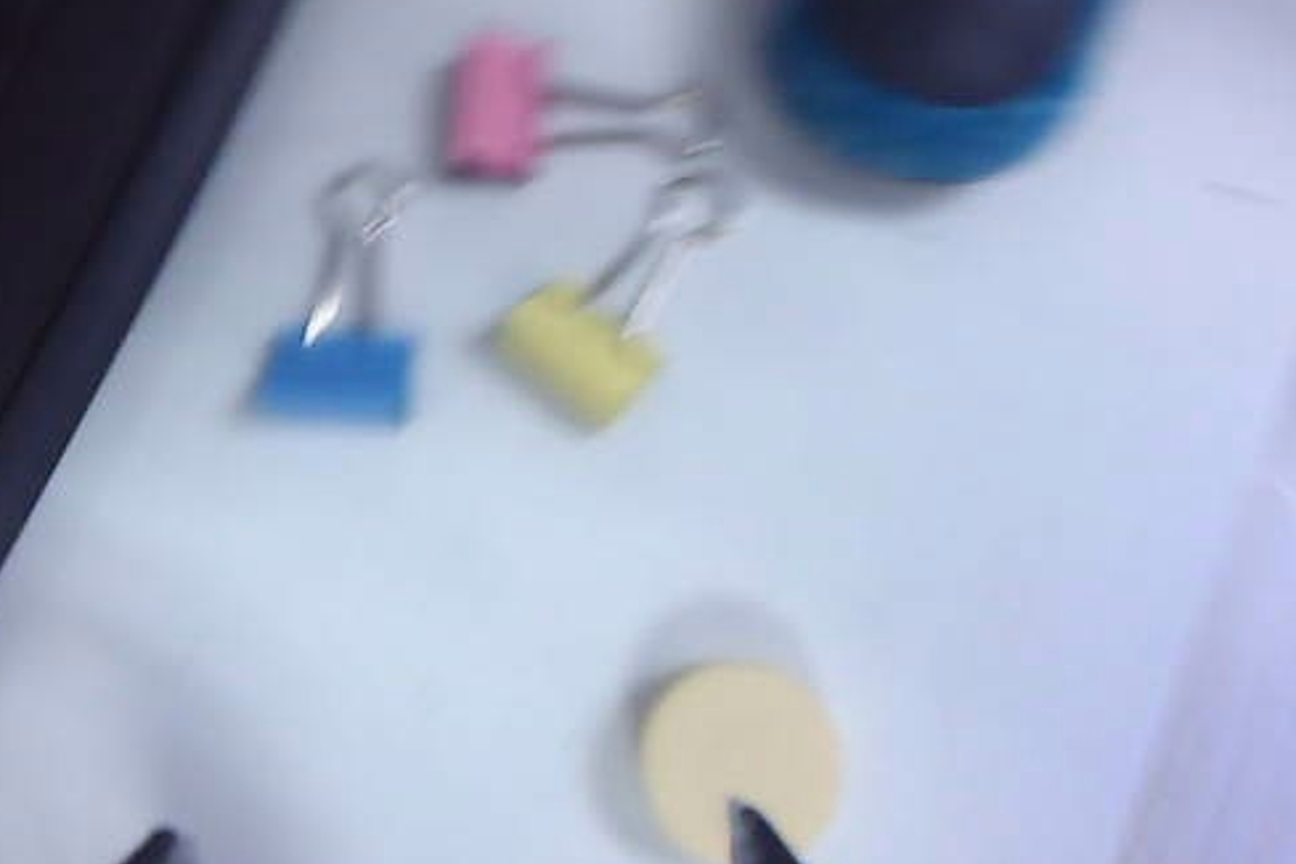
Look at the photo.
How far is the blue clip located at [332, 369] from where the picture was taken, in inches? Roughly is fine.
8
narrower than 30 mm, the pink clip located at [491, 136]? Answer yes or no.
yes
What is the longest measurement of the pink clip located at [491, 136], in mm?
27
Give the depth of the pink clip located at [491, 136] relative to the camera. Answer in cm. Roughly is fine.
22
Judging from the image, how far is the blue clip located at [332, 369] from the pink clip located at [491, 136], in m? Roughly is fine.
0.05
